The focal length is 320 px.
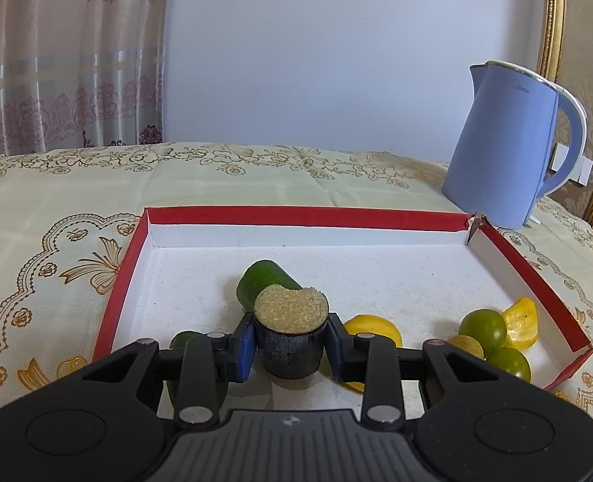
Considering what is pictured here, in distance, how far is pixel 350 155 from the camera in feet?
1.77

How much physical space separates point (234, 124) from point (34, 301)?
3.370 feet

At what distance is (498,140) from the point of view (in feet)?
1.19

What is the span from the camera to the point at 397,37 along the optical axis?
804mm

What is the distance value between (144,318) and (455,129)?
1.07 m

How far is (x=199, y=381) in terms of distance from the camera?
0.237ft

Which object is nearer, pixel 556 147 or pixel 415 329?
pixel 415 329

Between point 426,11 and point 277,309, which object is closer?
point 277,309

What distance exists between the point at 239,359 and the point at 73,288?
6.45 inches

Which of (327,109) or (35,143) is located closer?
(35,143)

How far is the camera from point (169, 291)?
7.98 inches

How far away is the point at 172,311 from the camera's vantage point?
188 millimetres

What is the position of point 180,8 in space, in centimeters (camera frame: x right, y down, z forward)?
(-41.3, -84.0, 87.4)

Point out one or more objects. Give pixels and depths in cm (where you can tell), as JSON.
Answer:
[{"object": "red-rimmed tray", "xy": [306, 217], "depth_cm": 26.0}, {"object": "small tan fruit", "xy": [469, 345]}]

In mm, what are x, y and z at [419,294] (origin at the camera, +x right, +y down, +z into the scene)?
(97, 42, 238)

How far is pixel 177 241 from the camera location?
0.24 meters

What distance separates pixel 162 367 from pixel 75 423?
0.134 ft

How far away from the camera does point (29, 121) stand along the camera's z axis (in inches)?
22.21
